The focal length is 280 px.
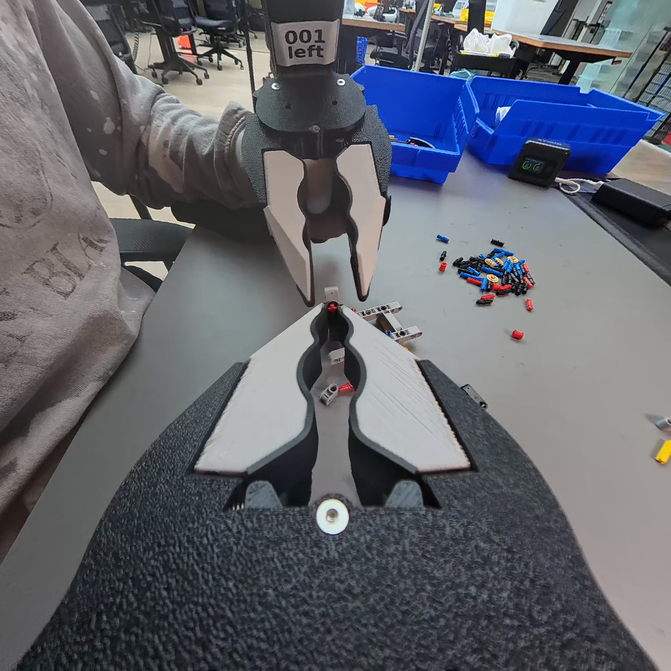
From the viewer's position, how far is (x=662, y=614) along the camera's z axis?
0.148m

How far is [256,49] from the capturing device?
14.214ft

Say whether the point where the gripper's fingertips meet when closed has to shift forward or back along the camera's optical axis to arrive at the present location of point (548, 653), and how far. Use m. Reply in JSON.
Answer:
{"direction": "back", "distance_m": 0.115}

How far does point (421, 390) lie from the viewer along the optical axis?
3.33 inches

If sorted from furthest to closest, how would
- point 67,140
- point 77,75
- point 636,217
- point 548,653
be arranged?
point 636,217, point 77,75, point 67,140, point 548,653

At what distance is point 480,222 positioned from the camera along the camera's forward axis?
16.06 inches

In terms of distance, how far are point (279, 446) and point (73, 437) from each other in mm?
206

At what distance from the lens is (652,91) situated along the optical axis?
3.595 metres

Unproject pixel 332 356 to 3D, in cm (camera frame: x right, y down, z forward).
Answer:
(-0.2, 1.7, 21.8)

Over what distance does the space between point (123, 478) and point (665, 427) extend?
0.381 meters

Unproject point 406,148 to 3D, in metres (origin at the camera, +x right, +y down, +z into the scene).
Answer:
(0.110, -0.290, 0.437)

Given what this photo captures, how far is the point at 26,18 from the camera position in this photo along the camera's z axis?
0.188m

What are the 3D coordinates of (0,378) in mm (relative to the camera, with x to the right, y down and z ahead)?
(-187, 24, 157)

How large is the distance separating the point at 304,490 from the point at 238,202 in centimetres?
30.6

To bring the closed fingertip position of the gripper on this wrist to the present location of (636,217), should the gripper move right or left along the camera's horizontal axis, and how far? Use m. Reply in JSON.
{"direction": "right", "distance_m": 0.480}

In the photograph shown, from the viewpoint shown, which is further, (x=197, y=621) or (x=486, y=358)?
(x=486, y=358)

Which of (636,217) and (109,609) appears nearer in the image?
(109,609)

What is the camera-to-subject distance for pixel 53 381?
0.595ft

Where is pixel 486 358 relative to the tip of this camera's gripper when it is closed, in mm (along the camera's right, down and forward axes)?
(134, 35, 96)

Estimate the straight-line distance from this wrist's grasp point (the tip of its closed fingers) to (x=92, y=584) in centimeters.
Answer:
12.6

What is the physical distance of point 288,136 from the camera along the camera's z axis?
0.592 feet

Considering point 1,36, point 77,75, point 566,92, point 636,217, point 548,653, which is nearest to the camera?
point 548,653

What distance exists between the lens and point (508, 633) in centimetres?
3.9

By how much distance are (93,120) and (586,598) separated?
1.376ft

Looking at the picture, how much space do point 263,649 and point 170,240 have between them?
490mm

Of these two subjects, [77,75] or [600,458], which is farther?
[77,75]

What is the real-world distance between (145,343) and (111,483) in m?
0.107
